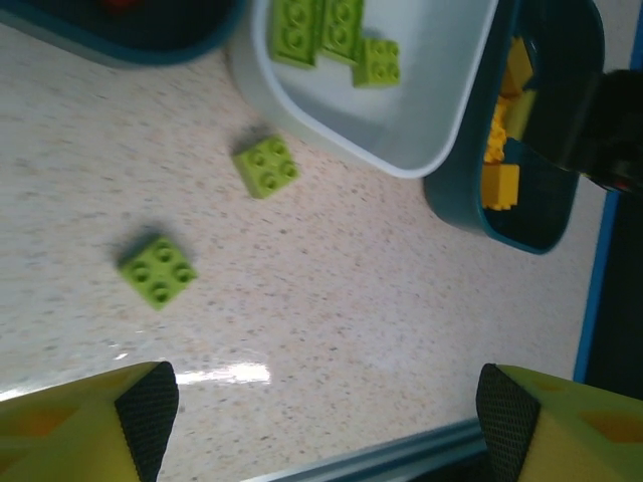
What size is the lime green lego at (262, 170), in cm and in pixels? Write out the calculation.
Actual size: about 3.4 cm
Edge pixels: (243, 180), (289, 156)
Size in pixels = sqrt((289 - 243)^2 + (180 - 156)^2) = 52 px
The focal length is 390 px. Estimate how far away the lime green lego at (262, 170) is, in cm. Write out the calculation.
Distance = focal length * actual size / size in pixels = 390 * 3.4 / 52 = 25.5 cm
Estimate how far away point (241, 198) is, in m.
0.263
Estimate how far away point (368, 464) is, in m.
0.365
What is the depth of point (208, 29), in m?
0.185
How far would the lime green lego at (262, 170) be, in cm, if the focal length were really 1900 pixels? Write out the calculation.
Distance = focal length * actual size / size in pixels = 1900 * 3.4 / 52 = 124.2 cm
